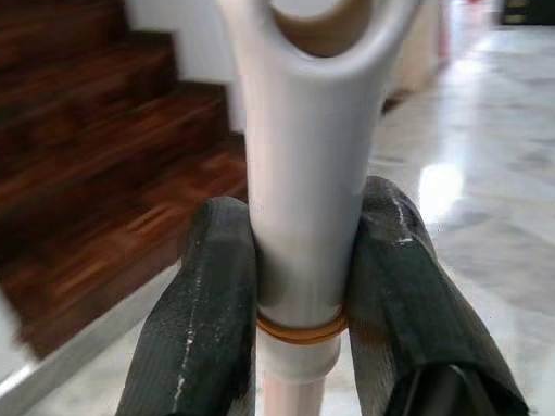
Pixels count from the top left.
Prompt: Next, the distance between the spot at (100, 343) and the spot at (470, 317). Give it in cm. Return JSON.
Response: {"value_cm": 109.9}

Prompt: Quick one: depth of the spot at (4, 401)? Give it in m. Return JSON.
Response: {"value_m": 0.887}

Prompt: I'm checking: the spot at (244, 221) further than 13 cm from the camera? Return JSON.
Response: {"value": false}

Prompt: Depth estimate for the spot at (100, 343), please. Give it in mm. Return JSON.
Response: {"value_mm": 1028}

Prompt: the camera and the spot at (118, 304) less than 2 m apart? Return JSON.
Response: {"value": true}

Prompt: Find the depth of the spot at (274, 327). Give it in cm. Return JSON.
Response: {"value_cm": 9.0}

